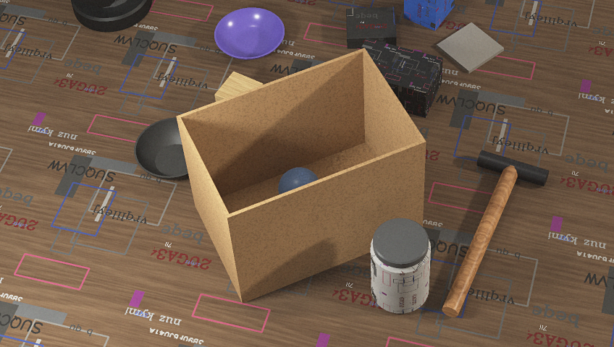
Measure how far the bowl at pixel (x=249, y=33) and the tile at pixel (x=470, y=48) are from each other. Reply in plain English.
Roughly 0.39 m in a straight line.

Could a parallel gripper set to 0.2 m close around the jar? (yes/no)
yes

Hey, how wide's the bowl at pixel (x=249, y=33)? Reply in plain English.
Something like 0.12 m.

